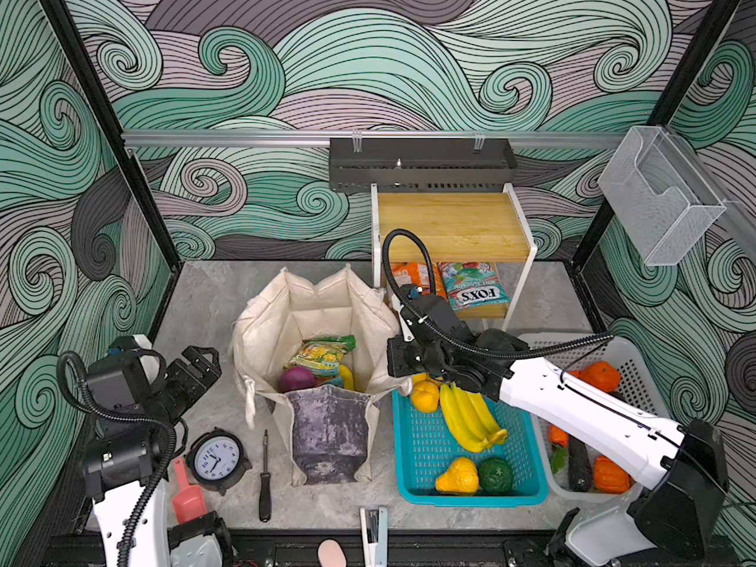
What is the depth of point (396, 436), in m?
0.80
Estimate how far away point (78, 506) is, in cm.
85.3
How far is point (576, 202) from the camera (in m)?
1.13
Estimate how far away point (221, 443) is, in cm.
86.6
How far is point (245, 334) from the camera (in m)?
0.79
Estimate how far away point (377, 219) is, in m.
0.81
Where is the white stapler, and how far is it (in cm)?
(374, 521), 77.3 cm
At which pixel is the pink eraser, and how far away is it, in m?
(331, 556), 0.743 m
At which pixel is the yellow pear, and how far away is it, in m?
(461, 476), 0.793 m
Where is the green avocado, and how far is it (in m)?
(495, 476), 0.798 m
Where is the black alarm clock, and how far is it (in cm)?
(215, 459), 84.7 cm
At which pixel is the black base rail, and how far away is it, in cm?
(277, 560), 75.9 cm
